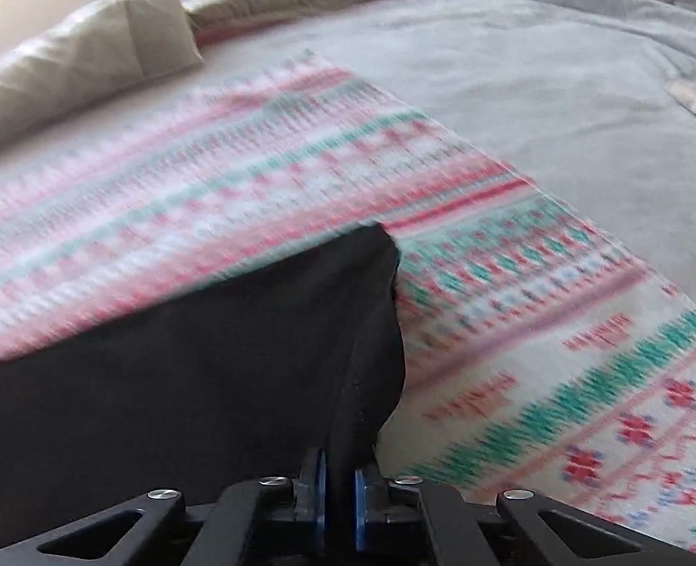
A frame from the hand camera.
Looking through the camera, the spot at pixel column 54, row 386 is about 0.231 m away.
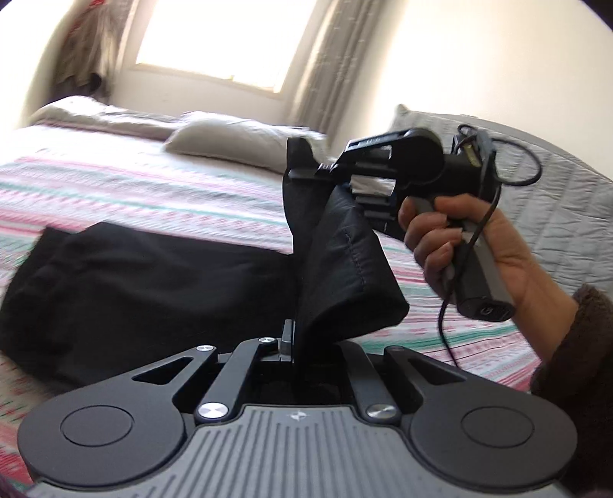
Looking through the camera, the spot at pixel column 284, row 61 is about 2.232 m away.
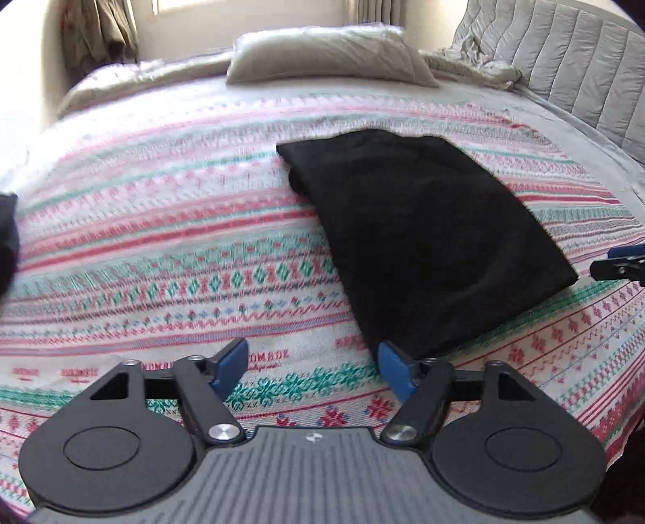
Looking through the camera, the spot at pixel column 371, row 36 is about 0.749 m away.
